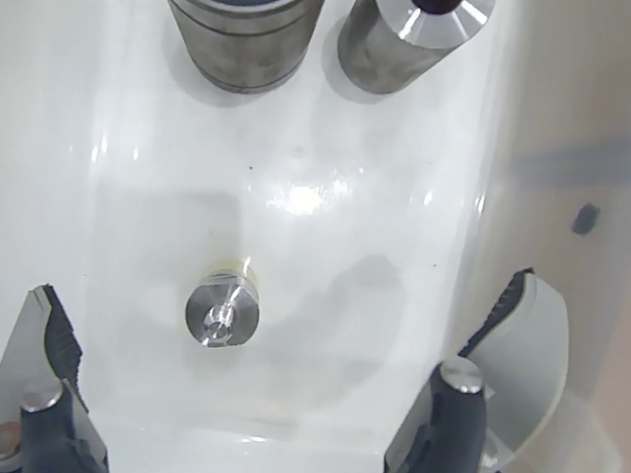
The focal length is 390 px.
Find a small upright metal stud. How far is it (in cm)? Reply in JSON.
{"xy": [222, 316], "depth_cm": 12.7}
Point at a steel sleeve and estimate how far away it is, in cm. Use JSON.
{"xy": [423, 10], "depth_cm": 12.0}
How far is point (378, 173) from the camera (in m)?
0.170
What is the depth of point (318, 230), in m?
0.173
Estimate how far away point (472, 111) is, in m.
0.167
